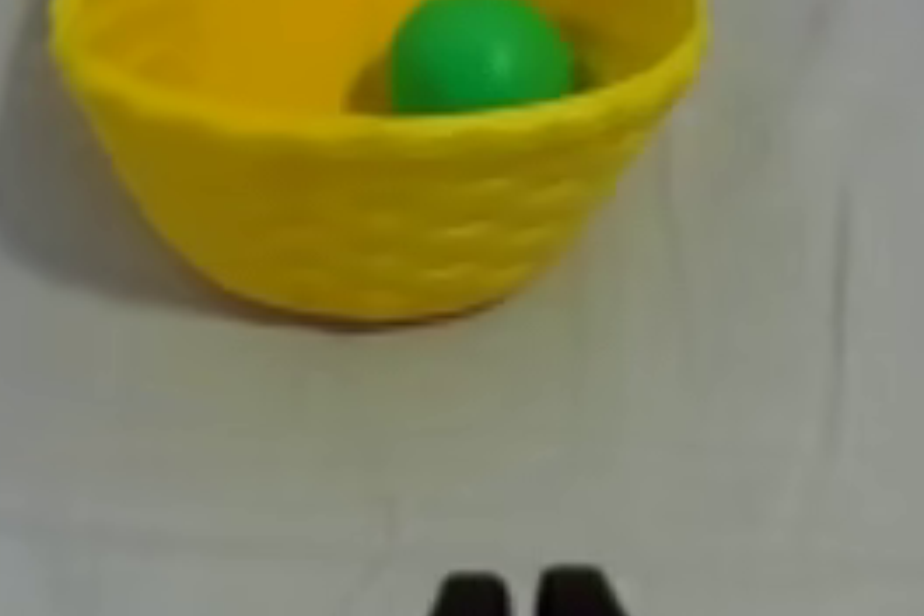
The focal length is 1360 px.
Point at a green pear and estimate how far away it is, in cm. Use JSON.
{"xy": [484, 50], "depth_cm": 44.1}
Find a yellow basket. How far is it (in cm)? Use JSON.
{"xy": [376, 197], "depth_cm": 37.9}
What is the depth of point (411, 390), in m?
0.46
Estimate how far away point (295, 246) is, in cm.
40.6
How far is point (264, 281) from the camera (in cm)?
43.1
